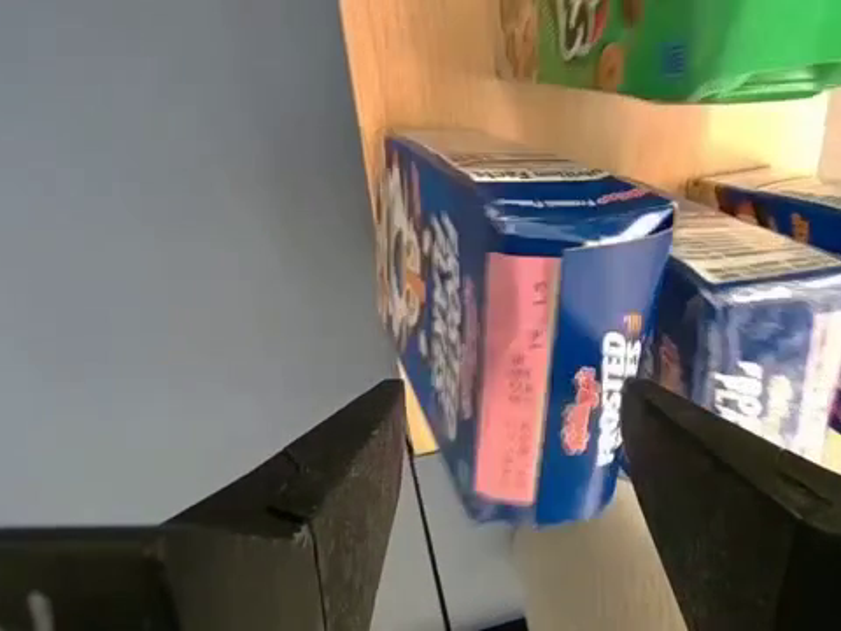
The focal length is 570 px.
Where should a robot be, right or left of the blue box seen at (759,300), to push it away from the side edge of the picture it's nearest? Right
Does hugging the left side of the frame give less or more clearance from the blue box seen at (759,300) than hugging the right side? More
